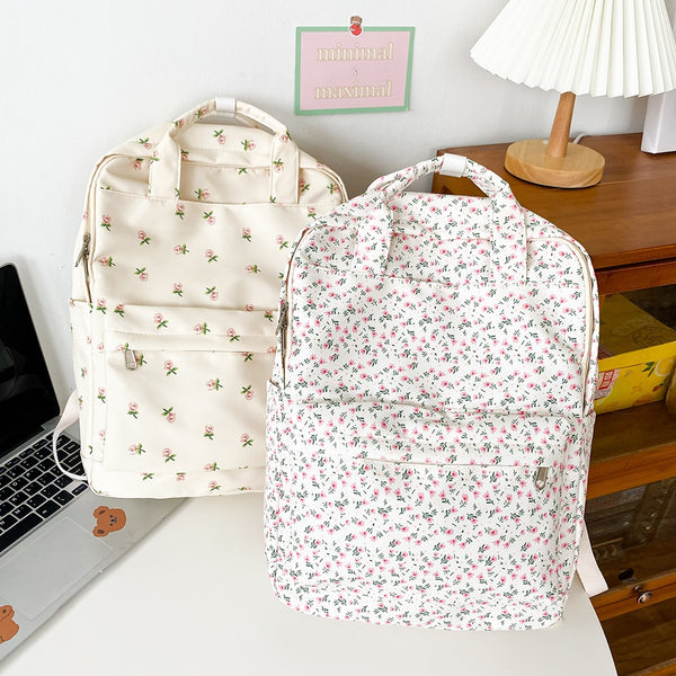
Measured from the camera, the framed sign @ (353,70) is 119.6 centimeters away.
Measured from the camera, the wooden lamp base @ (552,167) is 120.8 centimeters away.
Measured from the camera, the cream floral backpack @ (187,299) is 109.3 centimeters away.
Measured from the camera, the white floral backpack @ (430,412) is 101.2 centimeters away.
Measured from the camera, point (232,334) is 108.9 centimeters away.
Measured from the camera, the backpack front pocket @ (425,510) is 99.3 centimeters away.
